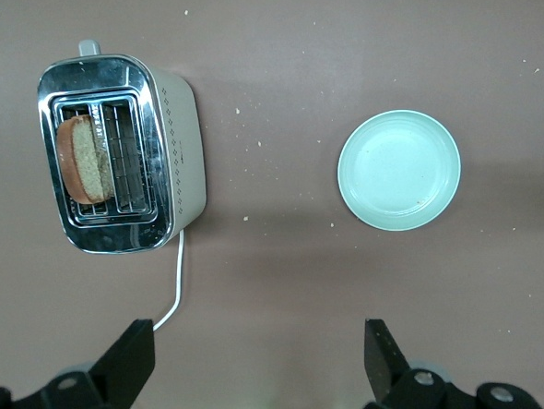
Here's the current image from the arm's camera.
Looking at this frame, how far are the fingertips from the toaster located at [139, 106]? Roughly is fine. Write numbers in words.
Three hundred forty-nine millimetres.
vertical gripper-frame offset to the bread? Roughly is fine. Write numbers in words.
Up sixty-nine millimetres.
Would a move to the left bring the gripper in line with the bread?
Yes.
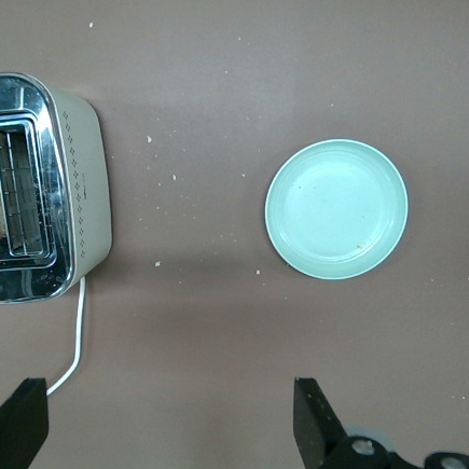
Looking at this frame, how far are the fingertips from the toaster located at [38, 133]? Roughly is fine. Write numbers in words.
Three hundred forty-nine millimetres.
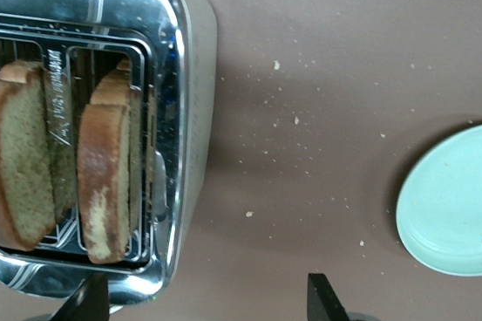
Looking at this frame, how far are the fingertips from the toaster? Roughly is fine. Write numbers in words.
One hundred fifty-six millimetres.
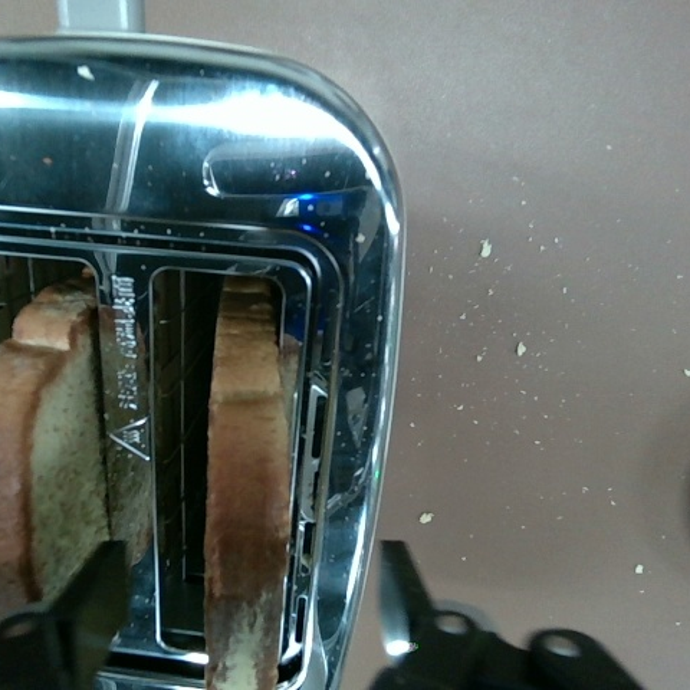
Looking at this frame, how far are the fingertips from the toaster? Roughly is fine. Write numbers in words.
One hundred fourteen millimetres.
